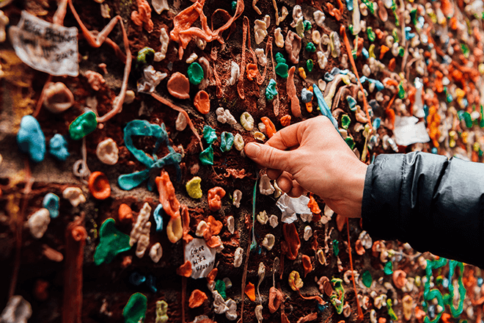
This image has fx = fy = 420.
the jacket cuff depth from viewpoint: 46.4 centimetres
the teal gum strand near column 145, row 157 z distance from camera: 43.1 centimetres
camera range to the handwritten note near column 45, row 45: 36.7 centimetres
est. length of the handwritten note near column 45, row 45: 6.7 centimetres
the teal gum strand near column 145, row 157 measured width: 6.7 centimetres
